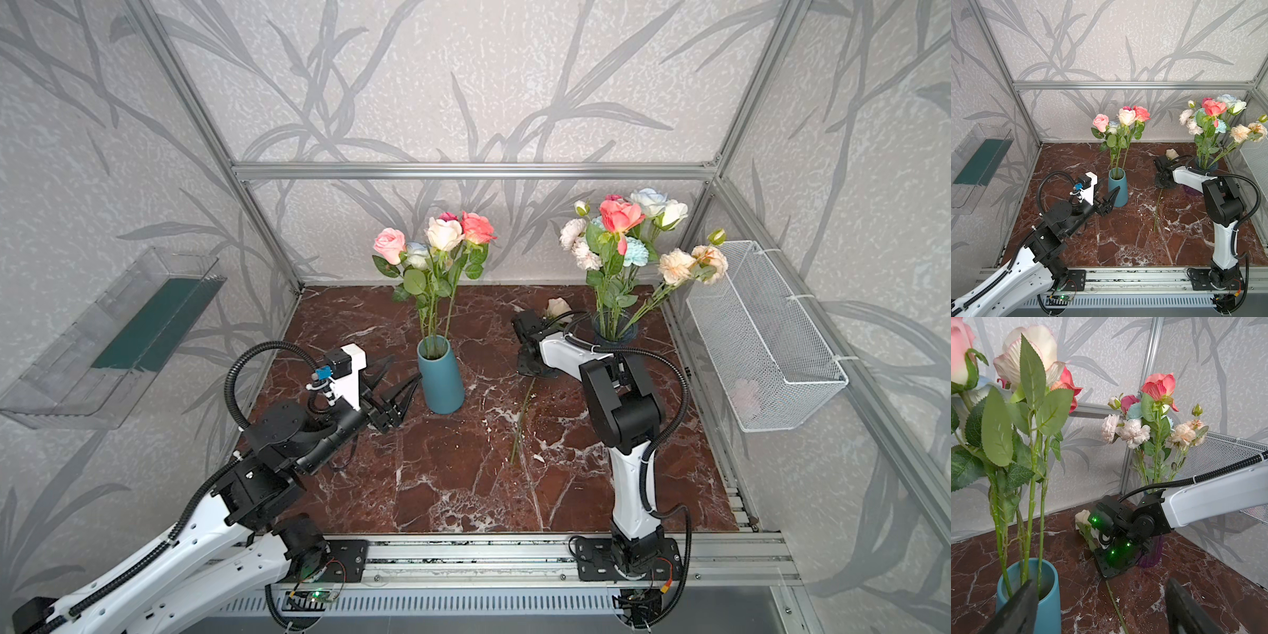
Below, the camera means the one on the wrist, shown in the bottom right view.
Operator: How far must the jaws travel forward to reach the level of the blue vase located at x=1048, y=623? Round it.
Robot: Around 7 centimetres to go.
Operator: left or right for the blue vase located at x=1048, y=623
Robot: Left, no doubt.
